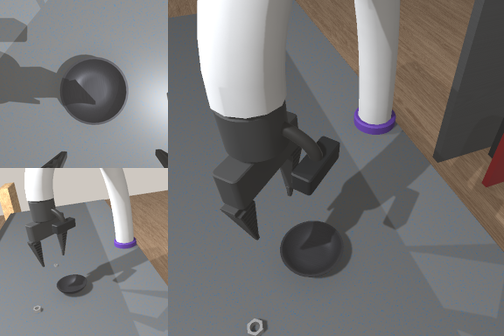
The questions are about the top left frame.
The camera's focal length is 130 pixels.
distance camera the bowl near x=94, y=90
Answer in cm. It's 20.1 cm away.
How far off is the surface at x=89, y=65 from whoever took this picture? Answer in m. Around 0.191 m.
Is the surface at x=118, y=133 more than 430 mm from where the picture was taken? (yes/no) No
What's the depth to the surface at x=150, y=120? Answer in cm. Roughly 19.6 cm.
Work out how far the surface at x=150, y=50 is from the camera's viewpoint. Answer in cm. Roughly 18.9 cm from the viewpoint.
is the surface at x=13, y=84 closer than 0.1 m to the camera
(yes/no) No
